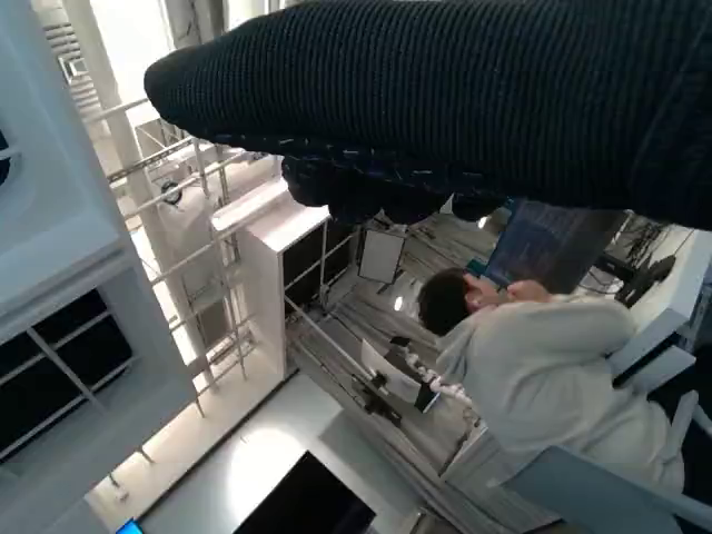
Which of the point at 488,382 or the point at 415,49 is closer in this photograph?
the point at 415,49

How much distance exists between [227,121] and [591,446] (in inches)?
42.03

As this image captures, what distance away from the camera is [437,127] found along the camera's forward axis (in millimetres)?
64

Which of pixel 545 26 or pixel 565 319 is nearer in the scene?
pixel 545 26

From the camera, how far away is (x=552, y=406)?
938 millimetres

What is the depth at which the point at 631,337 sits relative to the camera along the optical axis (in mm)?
936

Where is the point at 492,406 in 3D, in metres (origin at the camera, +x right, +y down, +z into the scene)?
(0.308, 0.317, 1.000)

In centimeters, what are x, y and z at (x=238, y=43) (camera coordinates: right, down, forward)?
(-2.0, -3.7, 7.5)

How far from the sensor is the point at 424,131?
0.065 m

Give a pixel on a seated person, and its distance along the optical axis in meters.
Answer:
(546,357), 0.943 meters

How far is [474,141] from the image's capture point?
0.063 meters

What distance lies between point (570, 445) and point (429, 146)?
104.3cm

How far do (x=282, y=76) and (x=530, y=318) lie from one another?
0.978 metres

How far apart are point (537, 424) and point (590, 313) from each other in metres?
0.260

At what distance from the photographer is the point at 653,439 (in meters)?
0.906

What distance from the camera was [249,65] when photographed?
0.242 feet

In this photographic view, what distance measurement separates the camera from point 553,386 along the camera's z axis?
943 millimetres

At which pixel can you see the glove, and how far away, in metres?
(466,101), 0.061 metres
